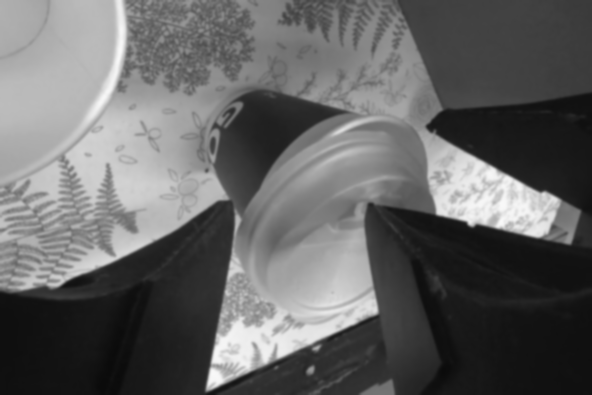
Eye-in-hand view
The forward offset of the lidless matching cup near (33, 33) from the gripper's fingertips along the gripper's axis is 6.9 cm.
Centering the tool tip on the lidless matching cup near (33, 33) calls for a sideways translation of 11.7 cm to the left.
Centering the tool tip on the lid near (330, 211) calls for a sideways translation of 1.2 cm to the right.
